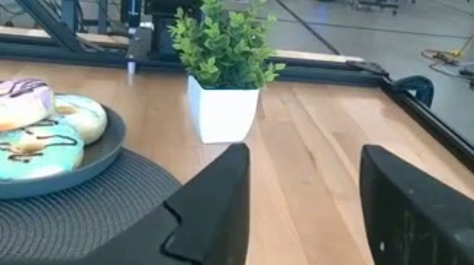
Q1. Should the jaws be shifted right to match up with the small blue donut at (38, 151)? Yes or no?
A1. No

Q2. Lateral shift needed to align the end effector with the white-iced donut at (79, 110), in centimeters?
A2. 19.4 cm left

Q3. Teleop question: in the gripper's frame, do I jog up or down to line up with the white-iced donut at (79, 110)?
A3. Down

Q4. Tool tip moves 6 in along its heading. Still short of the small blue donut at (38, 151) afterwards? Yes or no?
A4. Yes

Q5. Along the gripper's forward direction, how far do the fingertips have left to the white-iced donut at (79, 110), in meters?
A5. Around 0.356 m

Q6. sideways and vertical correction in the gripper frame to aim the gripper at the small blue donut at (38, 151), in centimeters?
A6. 19.8 cm left, then 12.7 cm down

